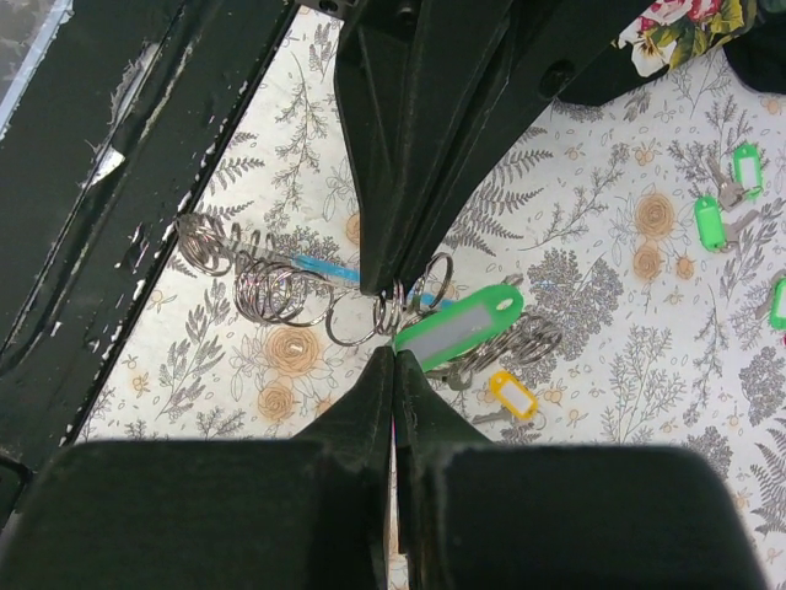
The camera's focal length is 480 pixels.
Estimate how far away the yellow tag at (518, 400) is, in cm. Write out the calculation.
True size ≈ 5.0 cm
Edge pixels: (491, 375), (534, 414)
Apparent size = √((534 - 491)² + (414 - 375)²) = 58 px
Distance from the camera = focal length × true size / apparent size = 480 × 5.0 / 58 = 41.4 cm
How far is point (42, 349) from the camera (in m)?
0.329
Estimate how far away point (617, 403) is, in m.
0.422
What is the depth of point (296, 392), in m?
0.367
